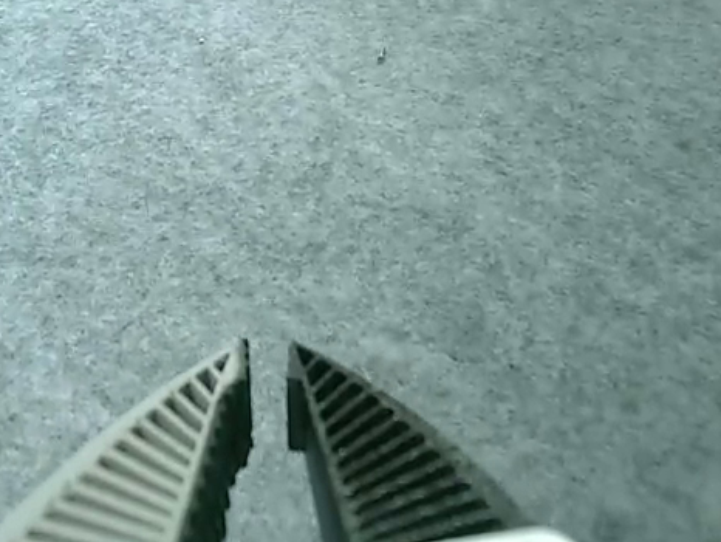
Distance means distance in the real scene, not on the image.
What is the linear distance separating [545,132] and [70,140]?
0.610 feet

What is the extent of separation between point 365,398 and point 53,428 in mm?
120

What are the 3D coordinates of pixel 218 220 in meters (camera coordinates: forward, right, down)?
(0.241, -0.049, -0.018)

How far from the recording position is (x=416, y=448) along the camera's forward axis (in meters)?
0.103

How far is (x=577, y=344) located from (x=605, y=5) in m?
0.194

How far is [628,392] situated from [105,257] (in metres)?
0.168

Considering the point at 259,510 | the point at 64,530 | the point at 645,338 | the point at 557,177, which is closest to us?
the point at 64,530

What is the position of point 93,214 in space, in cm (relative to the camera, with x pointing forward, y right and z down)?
(24.2, -9.4, -2.0)

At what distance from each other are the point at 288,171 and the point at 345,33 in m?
0.091

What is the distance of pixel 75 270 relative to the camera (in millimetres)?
227

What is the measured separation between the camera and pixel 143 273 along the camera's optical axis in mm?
226

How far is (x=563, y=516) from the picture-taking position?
0.186 m

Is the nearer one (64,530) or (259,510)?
(64,530)

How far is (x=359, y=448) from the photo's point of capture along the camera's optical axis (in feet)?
0.340

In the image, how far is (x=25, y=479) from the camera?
184 millimetres

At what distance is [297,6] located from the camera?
1.063 feet

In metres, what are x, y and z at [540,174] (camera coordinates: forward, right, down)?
(0.262, 0.067, -0.036)

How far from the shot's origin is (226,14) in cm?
32.0

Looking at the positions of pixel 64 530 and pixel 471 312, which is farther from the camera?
pixel 471 312

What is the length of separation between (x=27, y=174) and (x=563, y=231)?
0.644 ft

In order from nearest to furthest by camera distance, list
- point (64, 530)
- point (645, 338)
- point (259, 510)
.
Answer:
point (64, 530) < point (259, 510) < point (645, 338)

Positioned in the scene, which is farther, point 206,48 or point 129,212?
point 206,48

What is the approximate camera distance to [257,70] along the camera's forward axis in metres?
0.293
